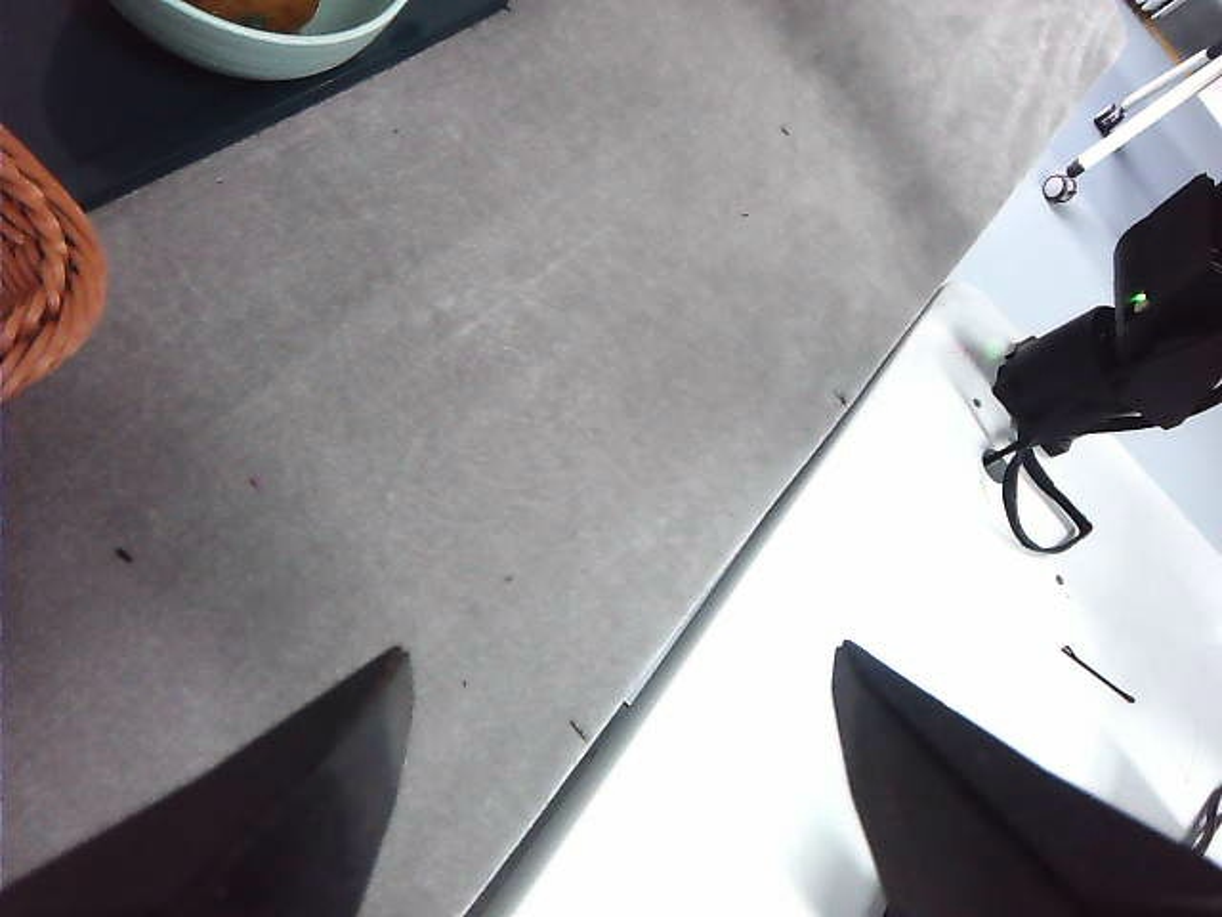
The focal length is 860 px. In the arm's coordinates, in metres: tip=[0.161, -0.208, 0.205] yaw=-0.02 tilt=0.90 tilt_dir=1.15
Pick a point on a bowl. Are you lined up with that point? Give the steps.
Bowl: pixel (251, 39)
Going straight down, the gripper lands at: (373, 788)
Offset right in the picture ≈ -0.079 m
Offset up in the picture ≈ 0.222 m
Picture right, in the arm's axes = (cos(yaw), sin(yaw)) = (cos(-0.02), sin(-0.02)) = (1.000, -0.020)
Picture up, in the arm's axes = (-sin(yaw), cos(yaw)) = (0.020, 1.000)
Move = offset right × picture right + offset up × picture up = -0.079 × (1.000, -0.020) + 0.222 × (0.020, 1.000) = (-0.075, 0.224) m
New position = tip + move = (0.161, -0.208) + (-0.075, 0.224) = (0.086, 0.016) m
Distance to move = √((-0.075)² + 0.224²) = 0.236 m
Lined up (within 0.02 m)? 0.236 ≥ 0.02, so no
